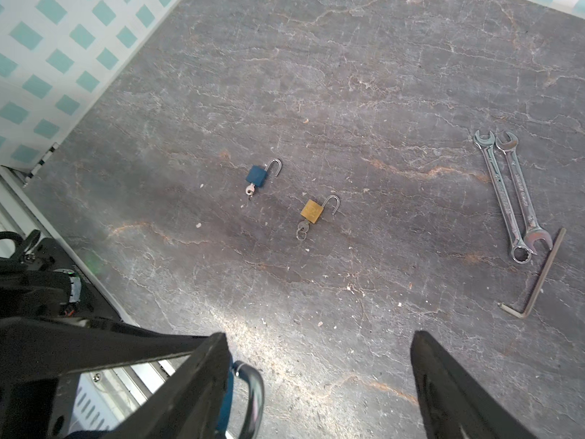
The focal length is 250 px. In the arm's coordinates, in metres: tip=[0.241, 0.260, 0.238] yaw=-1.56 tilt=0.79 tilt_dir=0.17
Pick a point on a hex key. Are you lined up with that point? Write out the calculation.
Hex key: at (544, 274)
Going straight down, the gripper lands at: (345, 310)
Offset right in the image ~ 0.229 m
Offset up in the image ~ 0.038 m
Image right, in the arm's axes = (cos(yaw), sin(yaw)) = (cos(-1.56), sin(-1.56)) = (0.011, -1.000)
Image up, in the arm's axes = (-sin(yaw), cos(yaw)) = (1.000, 0.011)
Move = offset right * image right + offset up * image up = 0.229 * (0.011, -1.000) + 0.038 * (1.000, 0.011) = (0.041, -0.229) m
Goal = tip + move = (0.241, 0.260) + (0.041, -0.229) = (0.282, 0.031) m
Distance to move = sqrt(0.041**2 + (-0.229)**2) = 0.233 m
Lined up (within 0.02 m)? 0.233 >= 0.02, so no
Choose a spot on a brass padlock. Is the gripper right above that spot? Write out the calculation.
Brass padlock: at (312, 211)
Going straight down, the gripper lands at: (345, 310)
Offset right in the image ~ -0.041 m
Offset up in the image ~ 0.120 m
Image right, in the arm's axes = (cos(yaw), sin(yaw)) = (cos(-1.56), sin(-1.56)) = (0.011, -1.000)
Image up, in the arm's axes = (-sin(yaw), cos(yaw)) = (1.000, 0.011)
Move = offset right * image right + offset up * image up = -0.041 * (0.011, -1.000) + 0.120 * (1.000, 0.011) = (0.120, 0.042) m
Goal = tip + move = (0.241, 0.260) + (0.120, 0.042) = (0.361, 0.302) m
Distance to move = sqrt(0.120**2 + 0.042**2) = 0.127 m
Lined up (within 0.02 m)? 0.127 >= 0.02, so no
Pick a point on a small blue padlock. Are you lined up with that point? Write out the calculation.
Small blue padlock: at (257, 176)
Going straight down, the gripper lands at: (345, 310)
Offset right in the image ~ -0.124 m
Offset up in the image ~ 0.175 m
Image right, in the arm's axes = (cos(yaw), sin(yaw)) = (cos(-1.56), sin(-1.56)) = (0.011, -1.000)
Image up, in the arm's axes = (-sin(yaw), cos(yaw)) = (1.000, 0.011)
Move = offset right * image right + offset up * image up = -0.124 * (0.011, -1.000) + 0.175 * (1.000, 0.011) = (0.174, 0.126) m
Goal = tip + move = (0.241, 0.260) + (0.174, 0.126) = (0.415, 0.386) m
Distance to move = sqrt(0.174**2 + 0.126**2) = 0.215 m
Lined up (within 0.02 m)? 0.215 >= 0.02, so no
